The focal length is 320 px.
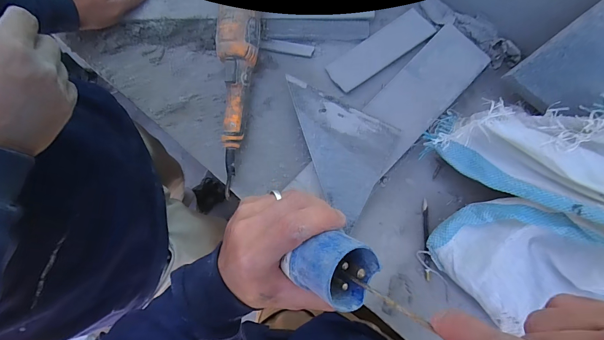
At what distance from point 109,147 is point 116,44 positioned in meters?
0.207

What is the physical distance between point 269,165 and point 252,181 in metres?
0.037

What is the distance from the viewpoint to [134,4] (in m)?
0.513

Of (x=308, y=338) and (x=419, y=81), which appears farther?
(x=419, y=81)

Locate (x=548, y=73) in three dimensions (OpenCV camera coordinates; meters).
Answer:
(0.327, -0.129, 0.426)

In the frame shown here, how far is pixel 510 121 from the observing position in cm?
38.8

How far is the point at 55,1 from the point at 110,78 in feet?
0.396

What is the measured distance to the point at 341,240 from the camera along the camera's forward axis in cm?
20.2

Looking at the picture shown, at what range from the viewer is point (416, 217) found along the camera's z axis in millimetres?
509

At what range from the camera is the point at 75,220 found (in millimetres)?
348

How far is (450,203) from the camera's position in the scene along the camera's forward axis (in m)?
0.509

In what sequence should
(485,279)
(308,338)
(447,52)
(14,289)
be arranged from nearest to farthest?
(14,289) → (308,338) → (485,279) → (447,52)

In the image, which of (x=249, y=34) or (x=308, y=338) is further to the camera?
(x=249, y=34)

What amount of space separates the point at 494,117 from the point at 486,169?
74mm

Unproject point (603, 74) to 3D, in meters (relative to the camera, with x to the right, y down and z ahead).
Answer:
(0.369, -0.116, 0.392)

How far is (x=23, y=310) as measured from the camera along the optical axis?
12.72 inches

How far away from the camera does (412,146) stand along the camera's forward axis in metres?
0.506

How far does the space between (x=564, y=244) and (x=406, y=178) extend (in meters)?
0.218

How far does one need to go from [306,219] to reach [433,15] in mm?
485

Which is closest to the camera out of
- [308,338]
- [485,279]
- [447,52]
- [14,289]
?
[14,289]

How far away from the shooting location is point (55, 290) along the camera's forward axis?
345 mm

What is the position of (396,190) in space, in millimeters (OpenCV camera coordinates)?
(151, 33, 514)

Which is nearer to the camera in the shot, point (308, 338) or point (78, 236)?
point (78, 236)
